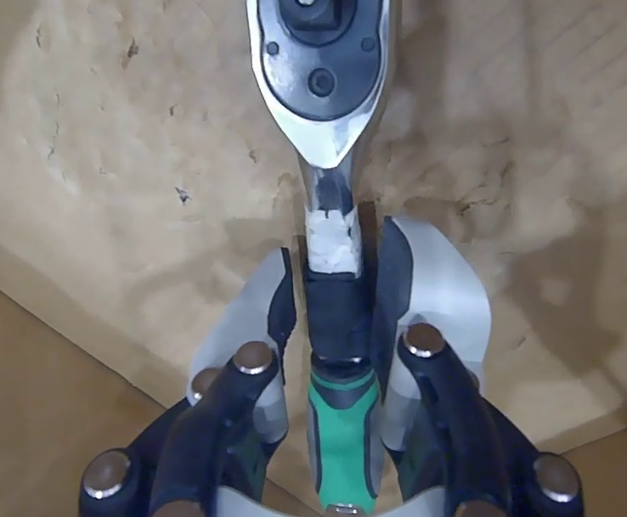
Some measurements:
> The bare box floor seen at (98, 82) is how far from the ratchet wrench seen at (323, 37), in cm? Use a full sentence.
The distance separating the ratchet wrench seen at (323, 37) and the bare box floor seen at (98, 82) is roughly 8.6 cm.
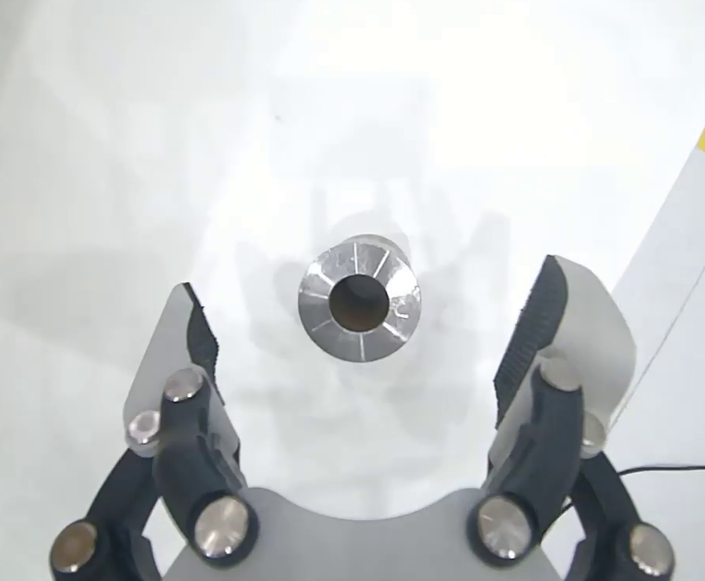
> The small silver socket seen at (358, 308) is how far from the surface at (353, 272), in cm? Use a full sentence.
The distance separating the surface at (353, 272) and the small silver socket seen at (358, 308) is roughly 1.1 cm.
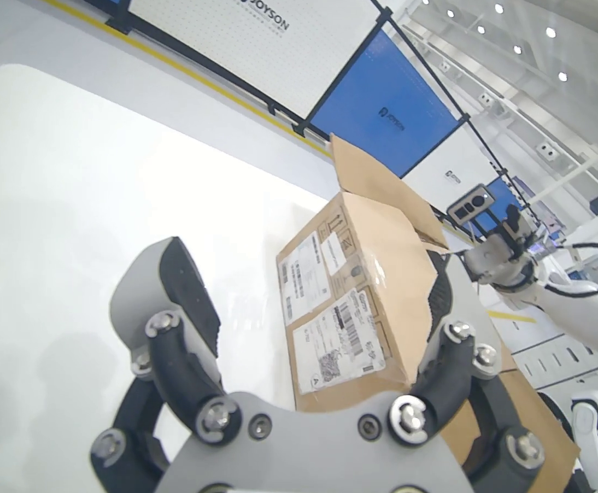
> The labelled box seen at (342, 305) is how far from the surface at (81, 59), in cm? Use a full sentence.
The distance separating the surface at (81, 59) and the labelled box seen at (342, 305) is roughly 186.0 cm.
